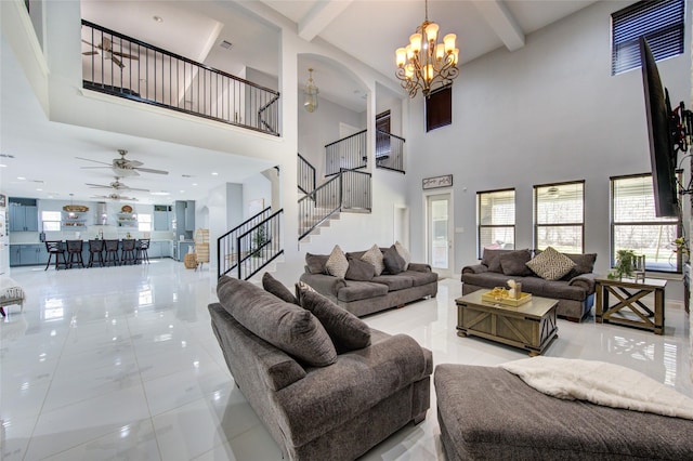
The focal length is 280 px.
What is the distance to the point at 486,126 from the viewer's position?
6.64 metres

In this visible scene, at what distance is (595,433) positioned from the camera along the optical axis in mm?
1144

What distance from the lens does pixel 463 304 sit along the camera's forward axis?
3.40 m

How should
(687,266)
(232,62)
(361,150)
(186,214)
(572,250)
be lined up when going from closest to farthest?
(687,266), (572,250), (232,62), (361,150), (186,214)

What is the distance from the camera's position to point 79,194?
977 centimetres

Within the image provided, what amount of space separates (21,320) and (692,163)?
277 inches

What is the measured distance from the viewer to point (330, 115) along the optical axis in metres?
9.21

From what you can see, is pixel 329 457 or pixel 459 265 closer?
pixel 329 457

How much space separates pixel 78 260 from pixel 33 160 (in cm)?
689

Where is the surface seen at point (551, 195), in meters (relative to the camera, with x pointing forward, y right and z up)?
(5.76, 4.22, 0.72)

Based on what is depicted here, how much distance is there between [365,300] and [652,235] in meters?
4.94

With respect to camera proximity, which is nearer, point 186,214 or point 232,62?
point 232,62

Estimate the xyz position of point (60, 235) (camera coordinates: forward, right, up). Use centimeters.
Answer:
(1124, -1149, -20)

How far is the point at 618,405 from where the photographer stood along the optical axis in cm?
129

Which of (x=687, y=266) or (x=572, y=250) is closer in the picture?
(x=687, y=266)

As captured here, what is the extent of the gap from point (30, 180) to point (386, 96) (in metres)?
9.91

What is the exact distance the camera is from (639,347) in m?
3.05

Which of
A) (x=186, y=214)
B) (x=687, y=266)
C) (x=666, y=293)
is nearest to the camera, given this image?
(x=687, y=266)

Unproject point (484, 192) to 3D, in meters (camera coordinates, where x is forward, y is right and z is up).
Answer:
(6.61, 3.26, 0.91)

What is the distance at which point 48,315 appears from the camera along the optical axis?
4402mm

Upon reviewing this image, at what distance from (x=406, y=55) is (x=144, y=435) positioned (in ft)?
17.4

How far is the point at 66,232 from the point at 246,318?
14477 mm

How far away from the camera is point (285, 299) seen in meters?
1.99
